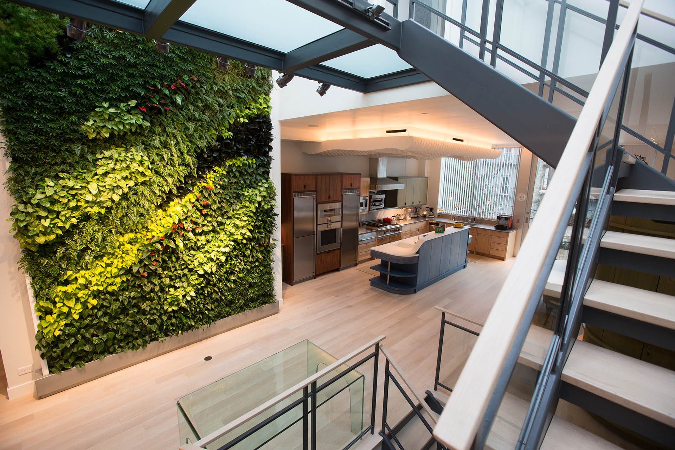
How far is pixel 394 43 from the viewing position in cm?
222

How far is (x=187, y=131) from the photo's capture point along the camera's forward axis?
12.3 ft

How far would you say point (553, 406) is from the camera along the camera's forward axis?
1105 millimetres

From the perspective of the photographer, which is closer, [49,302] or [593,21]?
[593,21]

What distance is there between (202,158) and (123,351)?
241 centimetres

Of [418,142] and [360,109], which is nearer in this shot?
[360,109]

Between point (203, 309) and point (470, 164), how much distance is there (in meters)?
8.13

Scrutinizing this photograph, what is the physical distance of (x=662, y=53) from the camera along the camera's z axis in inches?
90.4

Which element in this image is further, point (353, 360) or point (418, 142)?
point (418, 142)

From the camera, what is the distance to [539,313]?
707 mm

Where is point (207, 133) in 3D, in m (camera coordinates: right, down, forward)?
(-1.57, -1.11, 3.95)

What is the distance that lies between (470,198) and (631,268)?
28.3 ft

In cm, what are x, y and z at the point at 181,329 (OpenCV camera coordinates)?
(-199, 133, 414)

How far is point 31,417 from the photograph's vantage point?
9.97 ft

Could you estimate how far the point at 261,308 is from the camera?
4.98 meters

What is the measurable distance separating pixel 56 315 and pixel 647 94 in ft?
19.1

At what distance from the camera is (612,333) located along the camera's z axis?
96.3 inches

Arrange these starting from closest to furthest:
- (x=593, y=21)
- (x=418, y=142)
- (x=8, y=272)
(x=593, y=21) < (x=8, y=272) < (x=418, y=142)

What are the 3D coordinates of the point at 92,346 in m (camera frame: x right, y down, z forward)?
(-2.61, 1.30, 3.47)

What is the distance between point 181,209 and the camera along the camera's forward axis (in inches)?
150

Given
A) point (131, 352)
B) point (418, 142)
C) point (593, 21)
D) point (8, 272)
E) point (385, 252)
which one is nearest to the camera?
point (593, 21)

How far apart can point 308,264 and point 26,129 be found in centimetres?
466

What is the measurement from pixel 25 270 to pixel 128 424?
1712 millimetres
